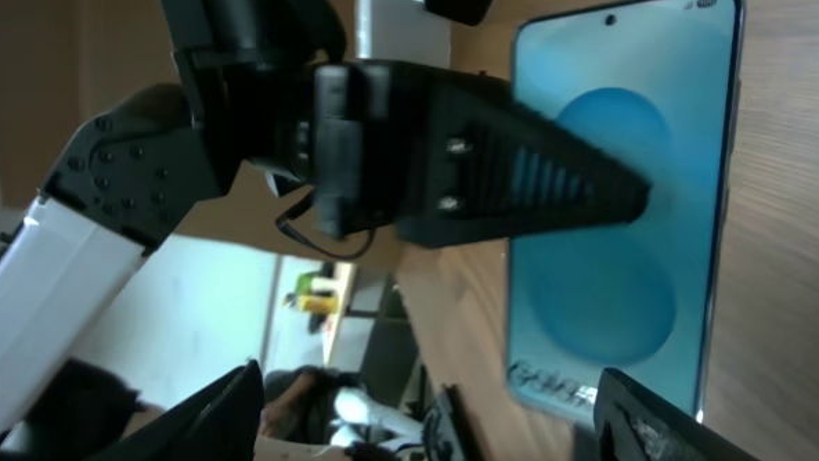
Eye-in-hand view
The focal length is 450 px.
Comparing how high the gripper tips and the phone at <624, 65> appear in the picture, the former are lower.
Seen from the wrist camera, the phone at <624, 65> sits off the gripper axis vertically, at 6 centimetres up.
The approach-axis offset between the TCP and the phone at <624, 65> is 7 centimetres.
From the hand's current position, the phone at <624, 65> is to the right.
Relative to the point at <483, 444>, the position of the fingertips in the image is higher.
